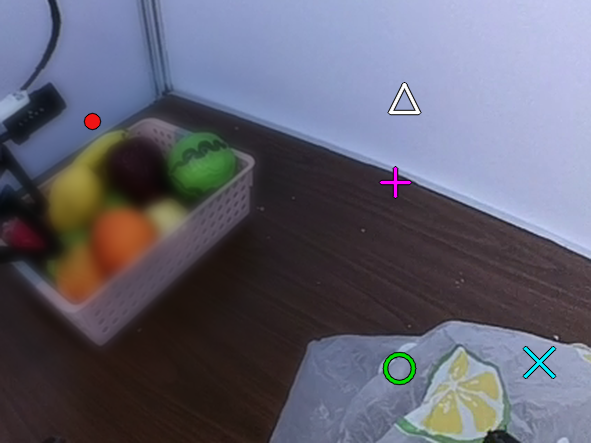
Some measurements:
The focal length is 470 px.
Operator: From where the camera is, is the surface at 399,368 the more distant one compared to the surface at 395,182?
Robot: No
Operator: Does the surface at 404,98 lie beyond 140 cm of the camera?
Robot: No
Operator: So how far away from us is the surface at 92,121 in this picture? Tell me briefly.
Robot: Measured from the camera, the surface at 92,121 is 82.2 cm away.
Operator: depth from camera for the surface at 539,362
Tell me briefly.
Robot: From where the picture was taken, the surface at 539,362 is about 21.1 cm away.
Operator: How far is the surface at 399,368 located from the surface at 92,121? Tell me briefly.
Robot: The 3D distance between the surface at 399,368 and the surface at 92,121 comes to 78.3 cm.
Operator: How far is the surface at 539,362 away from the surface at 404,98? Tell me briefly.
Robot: The straight-line distance between the surface at 539,362 and the surface at 404,98 is 50.1 cm.
